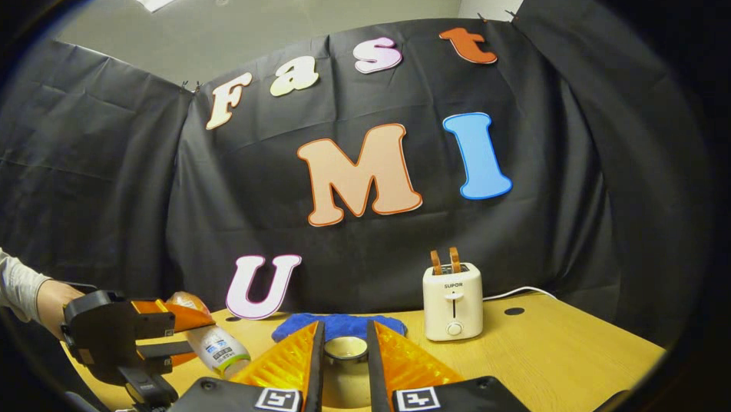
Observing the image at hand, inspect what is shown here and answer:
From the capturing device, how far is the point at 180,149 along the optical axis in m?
1.04

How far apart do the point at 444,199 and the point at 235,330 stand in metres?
0.79

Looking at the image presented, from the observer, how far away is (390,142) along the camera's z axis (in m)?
0.79

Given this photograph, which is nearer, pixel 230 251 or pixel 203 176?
pixel 230 251

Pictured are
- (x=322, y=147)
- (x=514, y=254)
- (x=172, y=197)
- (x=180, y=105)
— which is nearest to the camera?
(x=514, y=254)

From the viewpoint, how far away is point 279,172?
2.803 ft

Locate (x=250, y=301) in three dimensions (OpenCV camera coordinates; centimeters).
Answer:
(-41.1, 39.1, 75.8)

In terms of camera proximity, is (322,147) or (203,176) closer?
(322,147)

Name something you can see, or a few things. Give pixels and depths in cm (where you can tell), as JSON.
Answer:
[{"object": "tilted bottle", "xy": [217, 348]}, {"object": "toaster", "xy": [453, 303], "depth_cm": 43.3}, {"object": "blue cloth", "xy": [339, 323], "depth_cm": 55.6}, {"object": "light sleeve", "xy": [5, 279]}]

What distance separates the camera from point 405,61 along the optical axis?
89.1 cm

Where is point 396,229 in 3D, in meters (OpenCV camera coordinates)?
(0.095, 0.080, 0.740)

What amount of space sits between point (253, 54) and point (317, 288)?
5.449ft

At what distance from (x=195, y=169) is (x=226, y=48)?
1.05m

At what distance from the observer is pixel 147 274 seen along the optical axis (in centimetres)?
72.5

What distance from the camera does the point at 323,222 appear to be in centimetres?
78.8

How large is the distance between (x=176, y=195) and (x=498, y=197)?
1359mm

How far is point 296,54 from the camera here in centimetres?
107.9

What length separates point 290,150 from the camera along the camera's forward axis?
865 mm
